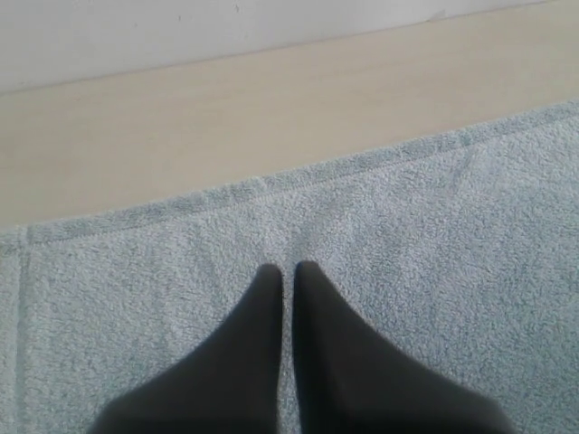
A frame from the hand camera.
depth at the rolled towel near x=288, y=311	no rolled towel in this image
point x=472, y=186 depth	321 mm
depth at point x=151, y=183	316 mm
